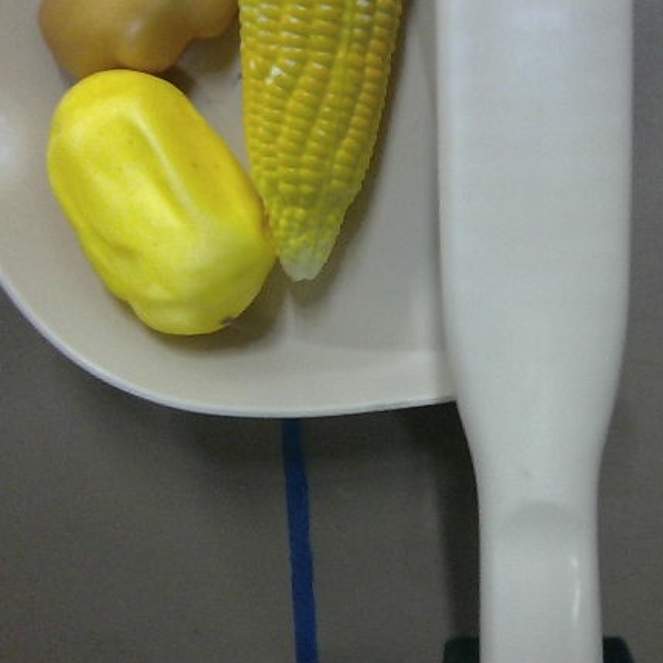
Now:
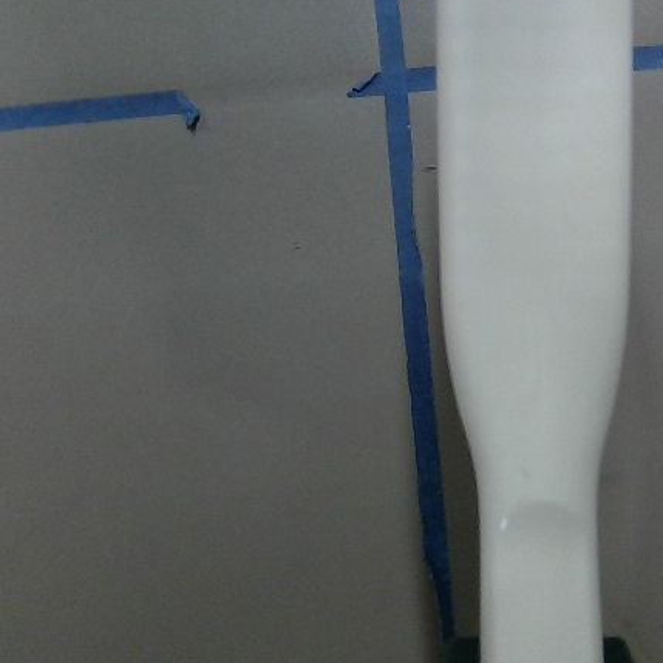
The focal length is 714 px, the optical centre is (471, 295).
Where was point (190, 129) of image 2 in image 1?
out of view
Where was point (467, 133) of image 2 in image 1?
moved
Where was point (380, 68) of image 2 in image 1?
out of view
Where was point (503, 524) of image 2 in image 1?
moved
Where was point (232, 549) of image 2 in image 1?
out of view
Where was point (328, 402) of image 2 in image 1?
out of view
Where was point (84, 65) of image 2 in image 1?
out of view
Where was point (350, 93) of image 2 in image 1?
out of view
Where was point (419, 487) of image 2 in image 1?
out of view
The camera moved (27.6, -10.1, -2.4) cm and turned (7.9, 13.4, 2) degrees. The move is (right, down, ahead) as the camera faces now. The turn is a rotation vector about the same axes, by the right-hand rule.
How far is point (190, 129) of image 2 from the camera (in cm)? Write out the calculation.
In image 1: out of view, so can't triangulate
Depth by eye ≈ 29.7 cm
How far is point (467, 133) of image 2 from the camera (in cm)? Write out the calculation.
In image 1: it moved, so can't triangulate
Depth by eye ≈ 13.4 cm
